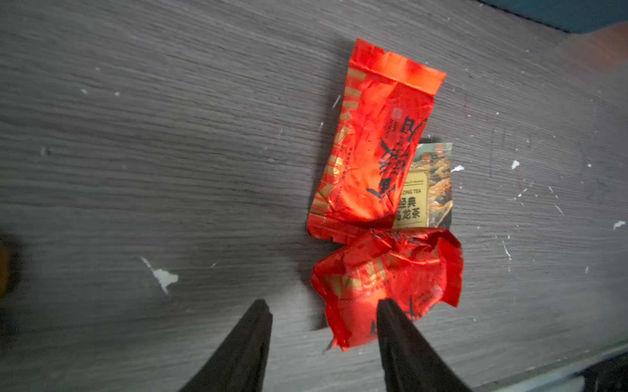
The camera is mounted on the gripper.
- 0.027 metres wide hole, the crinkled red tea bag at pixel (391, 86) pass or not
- no
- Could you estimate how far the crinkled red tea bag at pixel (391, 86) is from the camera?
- 0.120 metres
